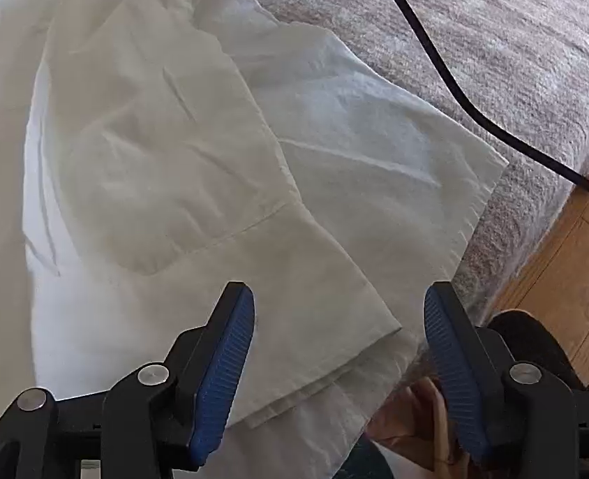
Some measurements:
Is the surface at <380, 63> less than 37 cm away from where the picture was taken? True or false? True
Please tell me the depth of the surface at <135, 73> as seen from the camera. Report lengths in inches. 8.1 in
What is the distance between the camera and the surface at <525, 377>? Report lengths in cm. 7.3 cm
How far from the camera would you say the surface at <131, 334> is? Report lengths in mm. 145 mm
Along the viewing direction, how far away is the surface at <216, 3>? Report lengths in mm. 249 mm
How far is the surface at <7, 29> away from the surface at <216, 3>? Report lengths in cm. 18.1 cm
